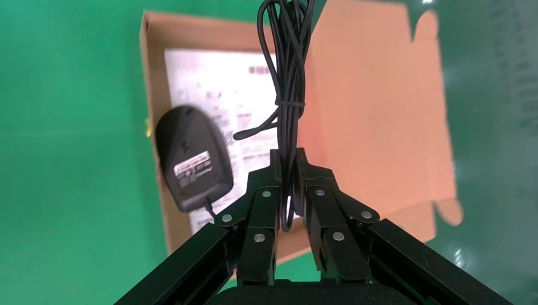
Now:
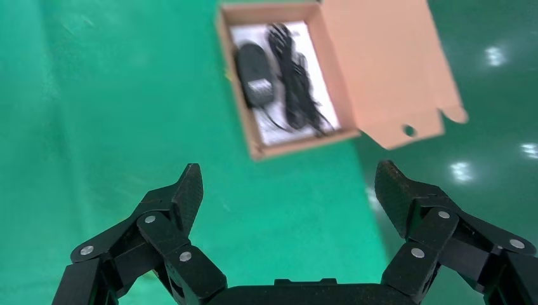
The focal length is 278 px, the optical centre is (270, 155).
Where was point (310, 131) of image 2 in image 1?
hidden
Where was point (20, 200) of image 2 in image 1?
out of view
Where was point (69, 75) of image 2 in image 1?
out of view
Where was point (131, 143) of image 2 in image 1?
out of view
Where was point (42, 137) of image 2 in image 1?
out of view
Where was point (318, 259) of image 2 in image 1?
out of view
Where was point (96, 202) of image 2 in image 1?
out of view
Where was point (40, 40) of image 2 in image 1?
out of view
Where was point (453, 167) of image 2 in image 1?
hidden
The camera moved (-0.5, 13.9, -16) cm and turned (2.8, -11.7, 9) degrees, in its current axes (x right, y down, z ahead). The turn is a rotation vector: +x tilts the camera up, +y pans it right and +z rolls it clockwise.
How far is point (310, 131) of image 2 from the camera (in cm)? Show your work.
Match in image 1: hidden, so can't triangulate
Depth ≈ 47.1 cm
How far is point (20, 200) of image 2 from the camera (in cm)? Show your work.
Match in image 1: out of view, so can't triangulate
Depth ≈ 33.0 cm
